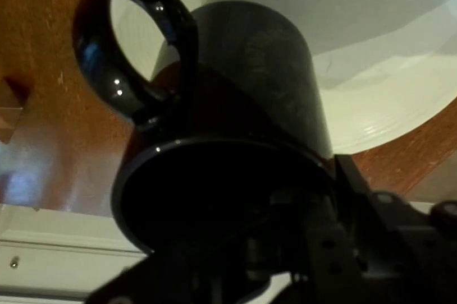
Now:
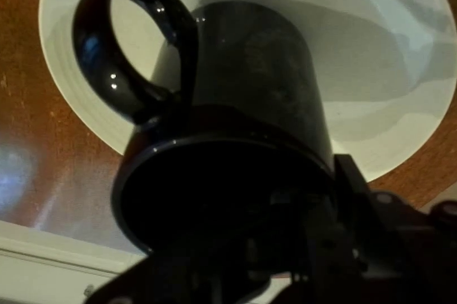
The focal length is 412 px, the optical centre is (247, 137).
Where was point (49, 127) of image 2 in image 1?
[103, 116]
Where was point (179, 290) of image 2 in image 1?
on the gripper
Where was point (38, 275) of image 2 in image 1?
[75, 263]
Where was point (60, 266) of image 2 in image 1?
[94, 252]
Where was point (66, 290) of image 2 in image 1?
[103, 274]
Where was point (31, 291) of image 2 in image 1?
[71, 279]
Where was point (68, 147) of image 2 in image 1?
[121, 133]
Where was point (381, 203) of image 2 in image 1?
on the gripper
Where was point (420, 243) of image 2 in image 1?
on the gripper
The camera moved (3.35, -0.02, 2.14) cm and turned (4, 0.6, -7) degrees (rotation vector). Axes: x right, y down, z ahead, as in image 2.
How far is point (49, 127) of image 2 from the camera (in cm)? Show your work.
Same point in image 1: (103, 116)
Lens distortion: small
Corrected for the turn = (103, 116) rotated by (-4, -0.6, 7) degrees = (100, 127)
Disparity in x = 100 - 49 = 51 px
Pixels from centre = 100 - 247 = -147 px
Depth = (focal length × move right - pixels from centre × move ahead) / disparity = (412 × 3.35 - (-147) × 2.14) / 51 = (1380.2 - (-314.58)) / 51 = 1694.78 / 51 = 33.2 cm
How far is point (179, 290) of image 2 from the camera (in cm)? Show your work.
Same point in image 1: it moves with the camera, so can't triangulate
Depth by eye ≈ 8.9 cm
